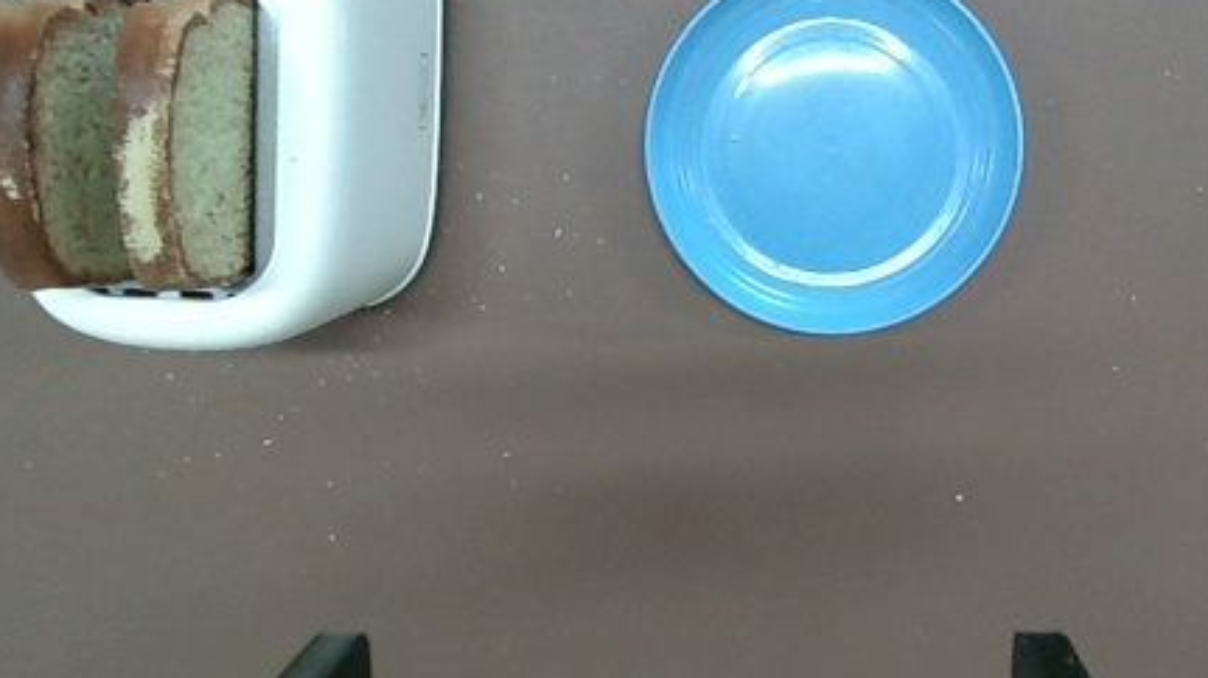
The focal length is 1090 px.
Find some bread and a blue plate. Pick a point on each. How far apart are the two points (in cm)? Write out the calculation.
Bread: at (46, 49), depth ≈ 35.5 cm
Blue plate: at (831, 113), depth ≈ 58.5 cm
Gap across the image ≈ 27.3 cm
Depth gap = 58.5 - 35.5 = 23.0 cm
Distance = √(gap across the image² + depth gap²) = √(27.3² + 23.0²) = 35.7 cm
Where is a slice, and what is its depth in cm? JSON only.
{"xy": [183, 121], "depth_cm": 36.2}
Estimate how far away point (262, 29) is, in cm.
41.9
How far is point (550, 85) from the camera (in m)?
0.582
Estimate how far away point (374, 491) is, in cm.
60.4
